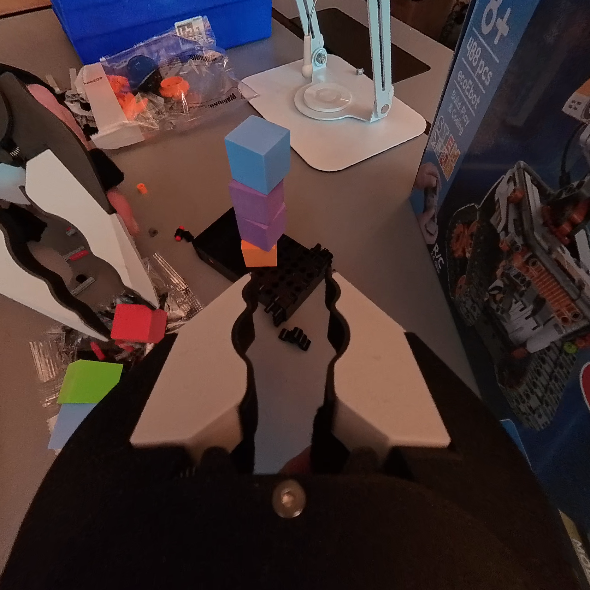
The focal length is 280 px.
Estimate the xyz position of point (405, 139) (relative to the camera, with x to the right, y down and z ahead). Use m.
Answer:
(0.131, -0.183, 0.342)

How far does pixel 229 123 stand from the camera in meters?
0.365

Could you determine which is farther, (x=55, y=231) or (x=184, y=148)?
(x=184, y=148)

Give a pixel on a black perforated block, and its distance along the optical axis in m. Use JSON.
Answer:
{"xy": [290, 282], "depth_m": 0.228}

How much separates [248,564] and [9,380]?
0.272 meters

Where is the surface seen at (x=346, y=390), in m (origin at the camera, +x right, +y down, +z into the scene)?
(0.013, 0.025, 0.073)

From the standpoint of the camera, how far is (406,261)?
0.264 meters

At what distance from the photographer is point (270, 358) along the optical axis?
22.1cm

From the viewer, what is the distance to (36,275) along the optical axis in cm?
16.0

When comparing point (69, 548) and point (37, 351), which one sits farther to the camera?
point (37, 351)

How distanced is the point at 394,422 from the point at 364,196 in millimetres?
277

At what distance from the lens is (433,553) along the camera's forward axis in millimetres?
43

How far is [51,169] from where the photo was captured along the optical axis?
0.496 ft

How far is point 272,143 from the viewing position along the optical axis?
14.7 centimetres

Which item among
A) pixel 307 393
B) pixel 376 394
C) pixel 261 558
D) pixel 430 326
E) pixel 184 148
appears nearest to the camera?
pixel 261 558

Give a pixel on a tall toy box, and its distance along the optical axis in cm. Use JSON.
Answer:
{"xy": [540, 219], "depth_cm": 13.7}

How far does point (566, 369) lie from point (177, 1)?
0.558 meters

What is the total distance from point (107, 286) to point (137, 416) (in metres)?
0.229

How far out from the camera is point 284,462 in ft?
0.611
